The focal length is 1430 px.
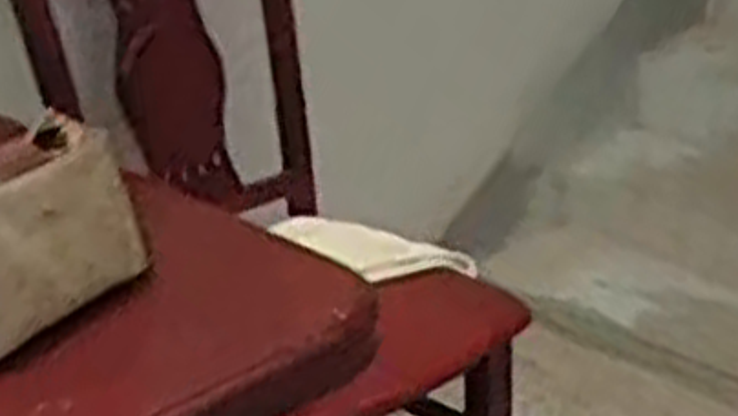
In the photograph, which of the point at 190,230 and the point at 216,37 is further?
the point at 216,37

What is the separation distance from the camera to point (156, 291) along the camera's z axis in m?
1.24

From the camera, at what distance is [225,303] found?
1269mm

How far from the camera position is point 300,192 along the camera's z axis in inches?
78.50

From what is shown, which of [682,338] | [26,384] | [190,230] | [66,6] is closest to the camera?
[26,384]

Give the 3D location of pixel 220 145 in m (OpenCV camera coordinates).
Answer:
(-0.202, -0.085, 1.953)

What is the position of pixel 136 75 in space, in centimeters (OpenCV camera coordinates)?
(-29.6, -16.8, 183.3)

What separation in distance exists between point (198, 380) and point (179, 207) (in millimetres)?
153

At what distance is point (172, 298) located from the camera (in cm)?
124.3

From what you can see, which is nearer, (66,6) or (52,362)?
(52,362)

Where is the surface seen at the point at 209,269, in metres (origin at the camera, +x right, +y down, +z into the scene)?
(-0.141, 0.054, 1.266)

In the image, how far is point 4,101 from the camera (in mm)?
2070

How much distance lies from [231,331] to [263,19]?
73.7 cm

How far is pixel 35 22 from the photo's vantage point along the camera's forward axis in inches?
69.40

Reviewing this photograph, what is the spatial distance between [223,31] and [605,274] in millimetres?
973

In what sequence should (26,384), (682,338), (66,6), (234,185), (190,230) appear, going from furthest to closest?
(682,338), (234,185), (66,6), (190,230), (26,384)

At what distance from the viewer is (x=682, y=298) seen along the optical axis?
2.54 m

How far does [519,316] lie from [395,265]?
0.19 metres

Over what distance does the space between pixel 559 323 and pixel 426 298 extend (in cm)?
78.0

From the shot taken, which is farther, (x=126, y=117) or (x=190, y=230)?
(x=126, y=117)

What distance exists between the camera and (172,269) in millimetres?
1247

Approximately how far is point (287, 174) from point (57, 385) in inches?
33.64

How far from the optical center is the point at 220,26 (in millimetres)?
1886
